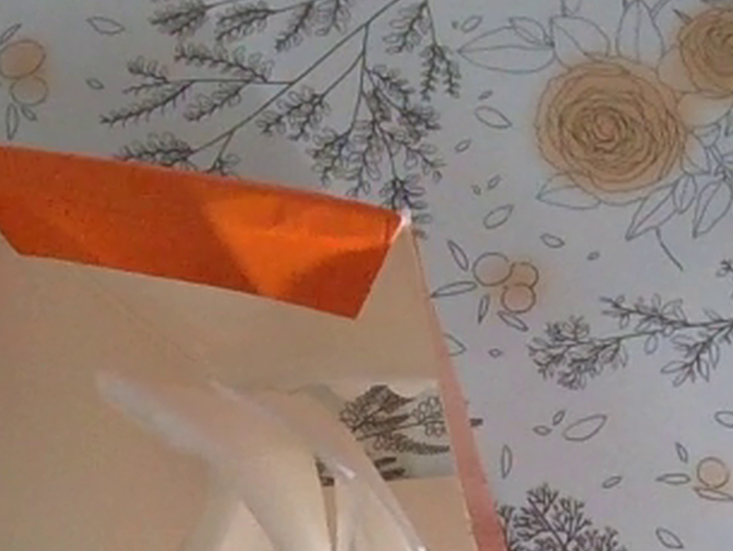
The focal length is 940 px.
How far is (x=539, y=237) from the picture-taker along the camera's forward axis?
0.243 meters

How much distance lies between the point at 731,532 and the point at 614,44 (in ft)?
0.432

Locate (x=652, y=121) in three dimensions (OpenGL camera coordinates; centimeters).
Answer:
(7.6, 4.0, -25.7)

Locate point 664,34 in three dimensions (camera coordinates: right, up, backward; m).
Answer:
(0.081, 0.065, -0.266)

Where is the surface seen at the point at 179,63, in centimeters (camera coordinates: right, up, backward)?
(-5.0, 5.6, -25.5)

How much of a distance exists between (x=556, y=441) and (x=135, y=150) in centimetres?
13.0

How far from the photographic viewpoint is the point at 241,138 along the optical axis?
248mm

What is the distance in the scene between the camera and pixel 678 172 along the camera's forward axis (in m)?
0.252

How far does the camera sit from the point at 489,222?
9.61 inches

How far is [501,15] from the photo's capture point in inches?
10.45

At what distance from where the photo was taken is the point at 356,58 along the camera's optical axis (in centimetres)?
25.8

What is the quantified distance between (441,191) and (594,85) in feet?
0.173

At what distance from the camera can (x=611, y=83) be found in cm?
26.0

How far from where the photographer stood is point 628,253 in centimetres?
24.3

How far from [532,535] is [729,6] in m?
0.157

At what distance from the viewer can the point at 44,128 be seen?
0.809 ft

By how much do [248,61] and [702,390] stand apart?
0.145 m

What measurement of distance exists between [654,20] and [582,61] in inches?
0.97
